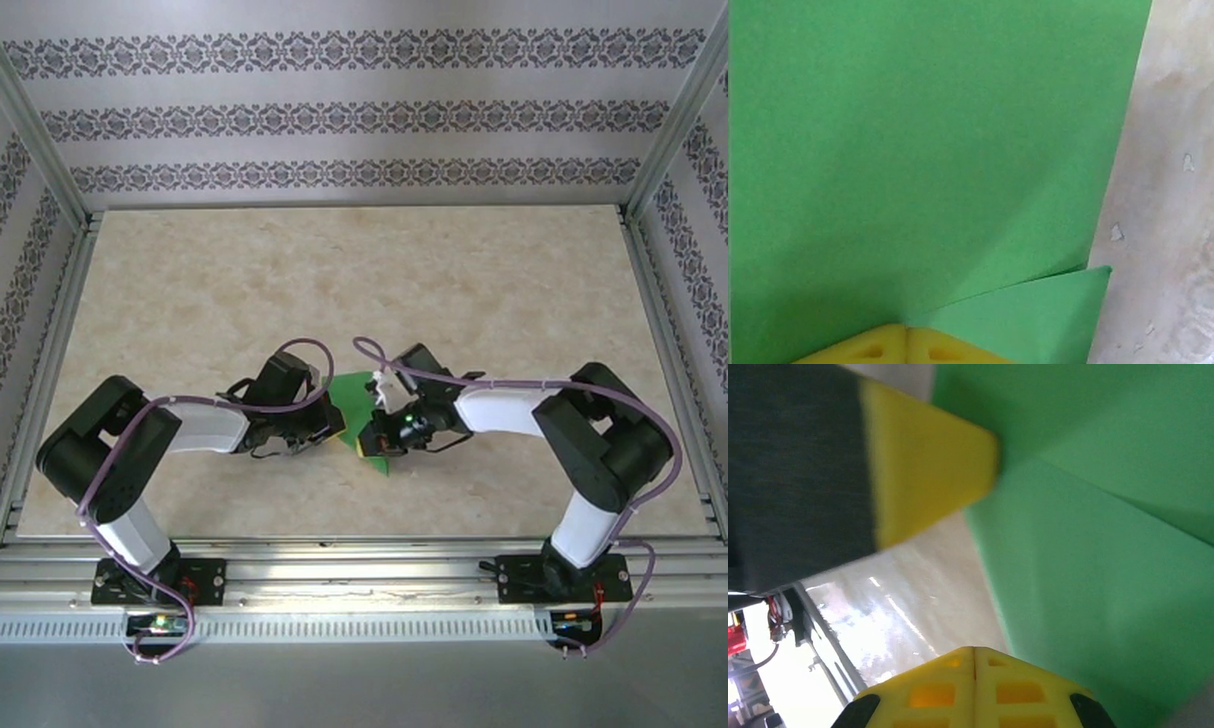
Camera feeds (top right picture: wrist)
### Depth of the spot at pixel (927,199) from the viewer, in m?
0.086

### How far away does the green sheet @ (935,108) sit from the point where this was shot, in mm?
81

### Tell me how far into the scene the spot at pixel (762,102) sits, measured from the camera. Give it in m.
0.058

